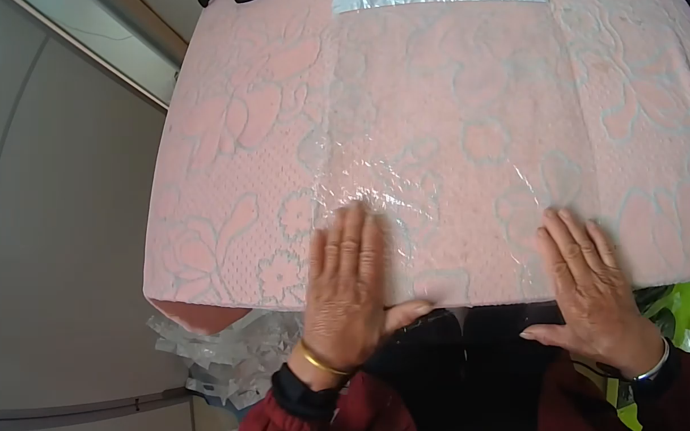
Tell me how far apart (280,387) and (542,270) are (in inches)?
11.06

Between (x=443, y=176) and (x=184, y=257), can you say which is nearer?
(x=443, y=176)

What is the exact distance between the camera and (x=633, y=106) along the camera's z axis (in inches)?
11.60

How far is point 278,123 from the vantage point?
1.410ft

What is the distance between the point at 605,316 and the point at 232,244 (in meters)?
0.412

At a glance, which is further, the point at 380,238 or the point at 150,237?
the point at 150,237

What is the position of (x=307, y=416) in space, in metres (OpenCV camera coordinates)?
(-0.041, 0.195, 0.298)

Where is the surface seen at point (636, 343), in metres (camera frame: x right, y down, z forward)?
(0.263, 0.119, 0.218)

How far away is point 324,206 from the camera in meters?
0.381

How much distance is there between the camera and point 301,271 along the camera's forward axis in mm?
373

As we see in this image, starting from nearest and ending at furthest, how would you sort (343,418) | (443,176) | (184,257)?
(443,176)
(184,257)
(343,418)

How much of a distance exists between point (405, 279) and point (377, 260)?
3.4 cm

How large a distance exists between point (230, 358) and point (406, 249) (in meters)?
0.869

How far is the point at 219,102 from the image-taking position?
0.474m

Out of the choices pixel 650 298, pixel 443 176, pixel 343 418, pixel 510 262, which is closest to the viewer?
pixel 510 262

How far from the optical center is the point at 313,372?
0.305 metres

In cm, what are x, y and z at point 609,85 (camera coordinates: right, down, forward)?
(31.6, -16.2, 31.0)

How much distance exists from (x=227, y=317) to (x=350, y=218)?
1.281 ft

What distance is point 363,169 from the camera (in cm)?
37.7

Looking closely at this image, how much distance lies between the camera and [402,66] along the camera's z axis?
0.394m

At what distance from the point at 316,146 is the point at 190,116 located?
0.778 feet

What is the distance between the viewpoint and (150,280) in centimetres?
43.9

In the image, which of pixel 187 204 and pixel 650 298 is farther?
pixel 650 298
